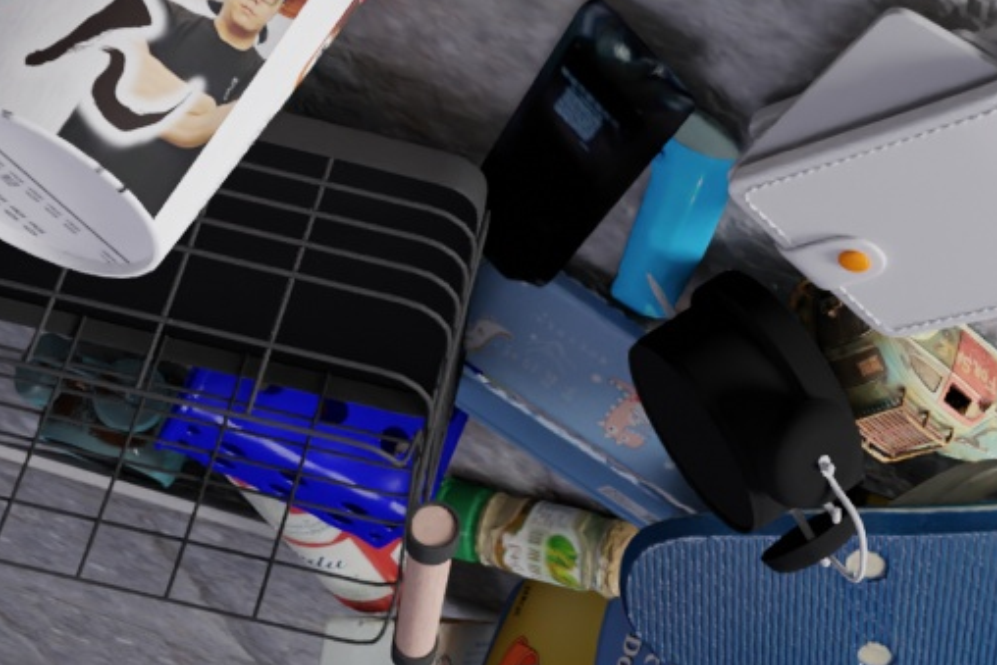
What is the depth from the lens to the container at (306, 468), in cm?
79.9
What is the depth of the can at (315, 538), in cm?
92.1
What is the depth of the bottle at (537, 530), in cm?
90.8
